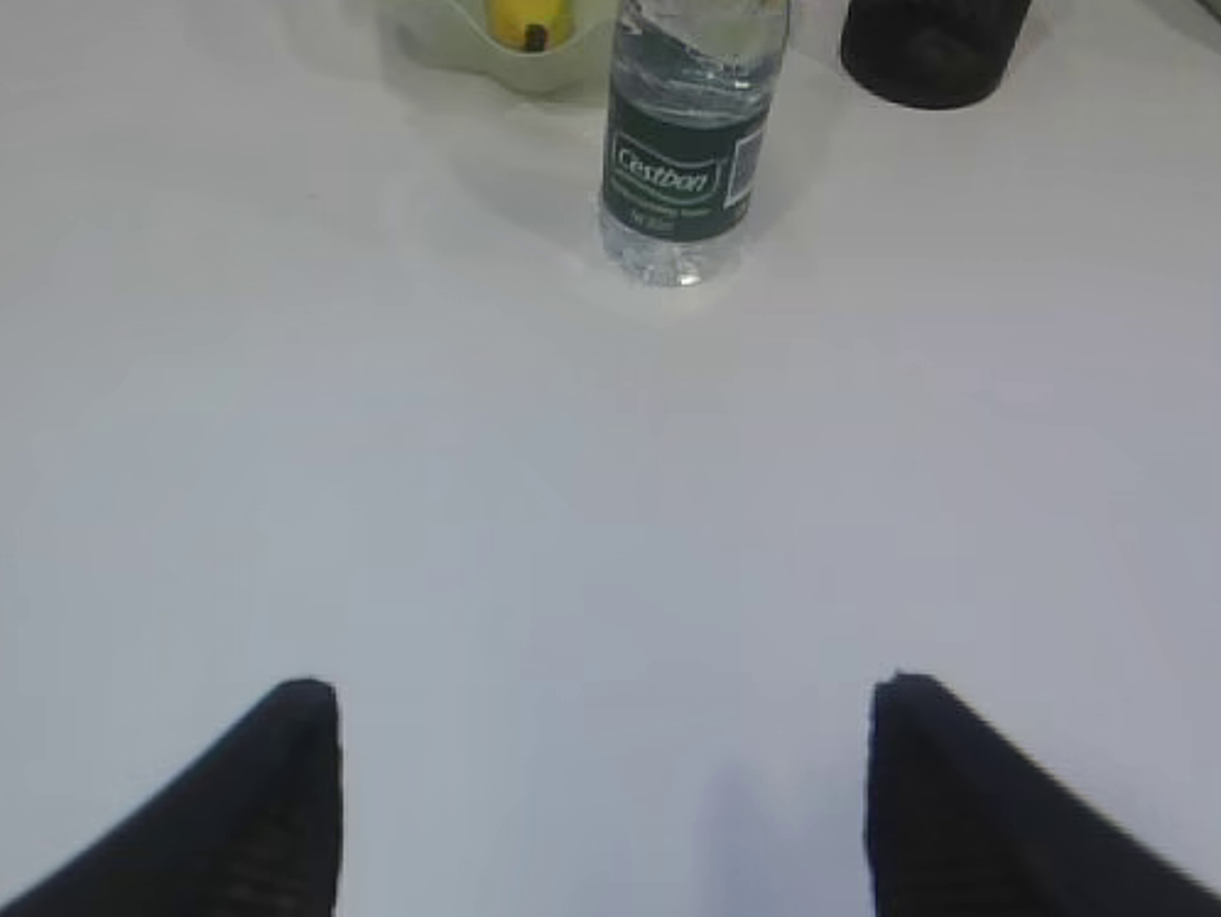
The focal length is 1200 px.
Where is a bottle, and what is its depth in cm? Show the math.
Location: (692, 109)
Endpoints: (608, 81), (772, 97)
Apparent size = √((772 - 608)² + (97 - 81)²) = 165 px
True size ≈ 5.8 cm
Depth = focal length · true size / apparent size = 1200 · 5.8 / 165 = 42.2 cm
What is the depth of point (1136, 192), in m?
0.538
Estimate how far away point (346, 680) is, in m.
0.368
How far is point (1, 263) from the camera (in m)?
0.470
